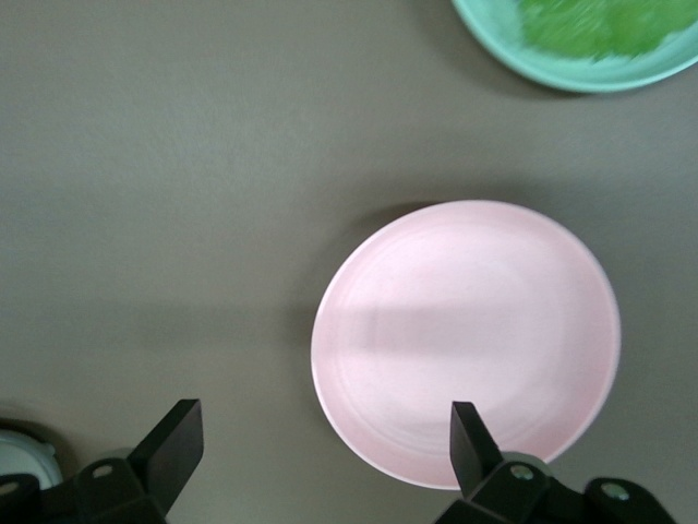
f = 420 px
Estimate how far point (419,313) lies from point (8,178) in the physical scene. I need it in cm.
29.1
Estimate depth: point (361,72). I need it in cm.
26.4
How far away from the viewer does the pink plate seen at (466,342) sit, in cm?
29.9
